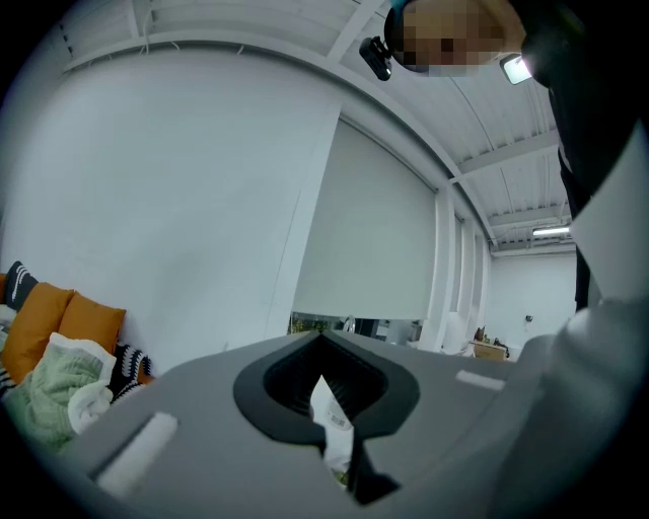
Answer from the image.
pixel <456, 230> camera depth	203.8 cm
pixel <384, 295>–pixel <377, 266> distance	24.7 cm
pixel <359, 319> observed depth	116.6 cm
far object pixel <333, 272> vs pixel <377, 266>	Pixel <377, 266>
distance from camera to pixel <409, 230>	132.7 cm
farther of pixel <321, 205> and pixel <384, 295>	Pixel <384, 295>
